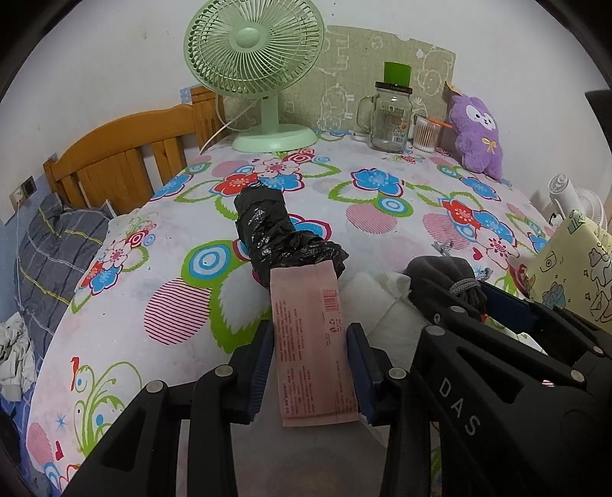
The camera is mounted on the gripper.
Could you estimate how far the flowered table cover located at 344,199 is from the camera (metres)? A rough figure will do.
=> I'd say 0.26m.
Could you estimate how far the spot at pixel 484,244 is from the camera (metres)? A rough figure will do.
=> I'd say 0.21m.
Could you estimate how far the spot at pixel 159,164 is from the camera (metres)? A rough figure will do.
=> I'd say 0.54m.
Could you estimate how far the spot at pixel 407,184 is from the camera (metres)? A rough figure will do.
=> I'd say 0.30m.
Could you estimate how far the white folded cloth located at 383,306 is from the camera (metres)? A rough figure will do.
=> I'd say 0.14m.
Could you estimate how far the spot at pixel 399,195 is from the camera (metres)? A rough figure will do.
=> I'd say 0.27m.
